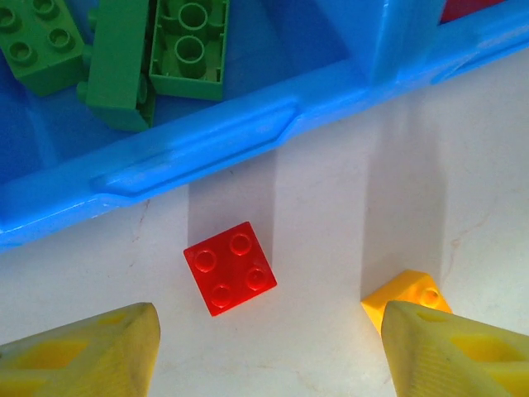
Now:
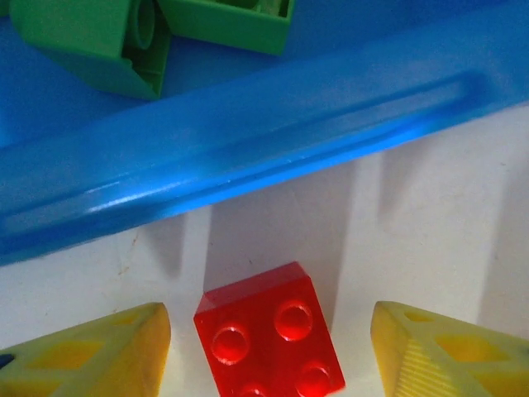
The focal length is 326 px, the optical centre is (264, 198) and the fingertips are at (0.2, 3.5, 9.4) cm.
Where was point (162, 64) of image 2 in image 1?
[152, 111]
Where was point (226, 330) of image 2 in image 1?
[202, 252]
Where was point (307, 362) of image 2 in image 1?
[251, 267]
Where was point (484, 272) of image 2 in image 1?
[363, 219]
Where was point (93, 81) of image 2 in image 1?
[115, 123]
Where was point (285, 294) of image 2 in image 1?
[235, 231]
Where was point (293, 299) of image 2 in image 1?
[239, 232]
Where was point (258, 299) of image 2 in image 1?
[219, 235]
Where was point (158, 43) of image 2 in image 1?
[149, 99]
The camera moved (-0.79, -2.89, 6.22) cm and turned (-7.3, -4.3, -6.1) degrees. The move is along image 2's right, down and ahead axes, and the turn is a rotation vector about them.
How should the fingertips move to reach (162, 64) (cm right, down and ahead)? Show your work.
Same point in image 1: (152, 111)
Lens distortion: small
Without the rotation = (152, 111) rotated by (7.3, 4.3, 6.1) degrees = (187, 57)
Shift in x = 187 − 162 = 25 px
Pixels from centre = 187 − 264 = -77 px
Depth = (focal length × move right − pixels from centre × move ahead) / shift = (326 × (-0.79) − (-77) × 6.22) / 25 = (-257.54 − (-478.94)) / 25 = 221.4 / 25 = 8.9 cm
Right of the camera = (x − centre x) × depth / focal length = (162 − 264) × 8.9 / 326 = -2.8 cm
Down from the camera = (y − centre y) × depth / focal length = (64 − 198) × 8.9 / 326 = -3.7 cm
From the fingertips = (right, down, depth) − fingertips = (-2.8, -3.7, 8.9) − (0.2, 3.5, 9.4) = (-3.0, -7.2, -0.5) cm
If I closed now, would that point be between the fingertips? no
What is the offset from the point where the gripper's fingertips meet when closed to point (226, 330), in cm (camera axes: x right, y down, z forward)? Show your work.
Same point in image 1: (202, 252)
Lens distortion: small
Without the rotation = (202, 252) rotated by (7.3, 4.3, 6.1) degrees = (225, 204)
Shift in y = 204 − 330 = -126 px
Pixels from centre = 204 − 198 = 6 px
Depth = (focal length × move down − pixels from centre × move ahead) / shift = (326 × (-2.89) − 6 × 6.22) / (-126) = (-942.14 − 37.32) / (-126) = -979.46 / (-126) = 7.8 cm
Right of the camera = (x − centre x) × depth / focal length = (226 − 264) × 7.8 / 326 = -0.9 cm
Down from the camera = (y − centre y) × depth / focal length = (330 − 198) × 7.8 / 326 = 3.2 cm
From the fingertips = (right, down, depth) − fingertips = (-0.9, 3.2, 7.8) − (0.2, 3.5, 9.4) = (-1.1, -0.3, -1.6) cm
If I closed now, would that point be between the fingertips? yes
